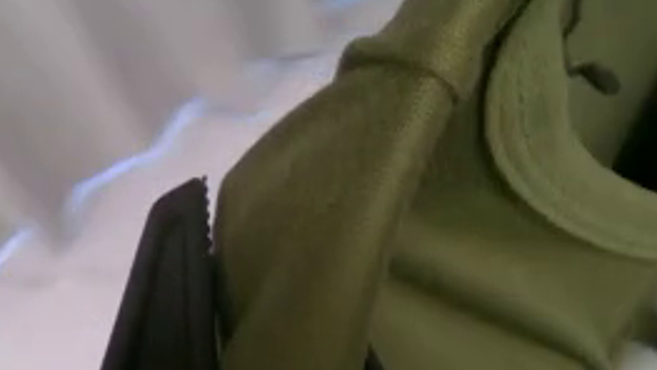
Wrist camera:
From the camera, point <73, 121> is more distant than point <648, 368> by 0.20 metres.
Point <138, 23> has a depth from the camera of 1.31 metres.
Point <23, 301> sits 1.34 metres from the camera.
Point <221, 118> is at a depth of 1.50 metres.
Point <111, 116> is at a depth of 1.37 metres.
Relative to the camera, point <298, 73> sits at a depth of 1.53 metres.
